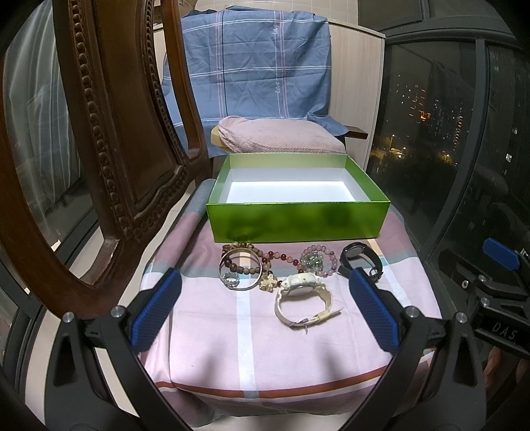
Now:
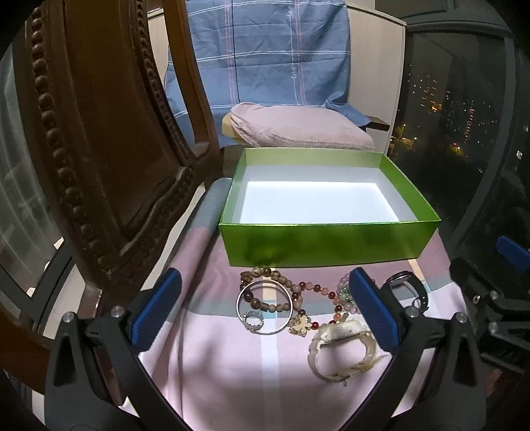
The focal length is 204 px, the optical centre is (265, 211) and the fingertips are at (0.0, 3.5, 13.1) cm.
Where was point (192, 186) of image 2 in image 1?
[186, 181]
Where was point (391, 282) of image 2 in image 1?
[345, 251]
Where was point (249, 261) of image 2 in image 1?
[230, 238]
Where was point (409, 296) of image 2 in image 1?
[366, 266]
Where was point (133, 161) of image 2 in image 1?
[145, 156]
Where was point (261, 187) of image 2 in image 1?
[242, 186]
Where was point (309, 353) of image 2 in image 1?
[275, 302]
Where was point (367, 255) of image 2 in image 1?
[329, 233]
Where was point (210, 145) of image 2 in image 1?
[201, 151]
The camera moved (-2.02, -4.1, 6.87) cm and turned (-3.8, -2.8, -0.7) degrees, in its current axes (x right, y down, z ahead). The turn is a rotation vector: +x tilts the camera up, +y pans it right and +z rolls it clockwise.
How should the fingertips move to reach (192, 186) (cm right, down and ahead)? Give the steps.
Same point in image 1: (186, 181)
Lens distortion: too large to triangulate
Depth ≈ 26.0 cm
Right of the camera ≈ -9.7 cm
Down from the camera ≈ -3.3 cm
From the fingertips = (right, down, depth) - fingertips = (-9.7, -3.3, 26.0) - (0.0, 3.5, 13.1) = (-9.7, -6.8, 12.9) cm
Would the fingertips close on that exact spot? no
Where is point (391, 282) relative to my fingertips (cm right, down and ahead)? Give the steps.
Same point in image 1: (345, 251)
Lens distortion: too large to triangulate
Depth ≈ 19.0 cm
Right of the camera ≈ 14.4 cm
Down from the camera ≈ 8.1 cm
From the fingertips = (right, down, depth) - fingertips = (14.4, 8.1, 19.0) - (0.0, 3.5, 13.1) = (14.4, 4.6, 5.9) cm
Would the fingertips close on that exact spot? no
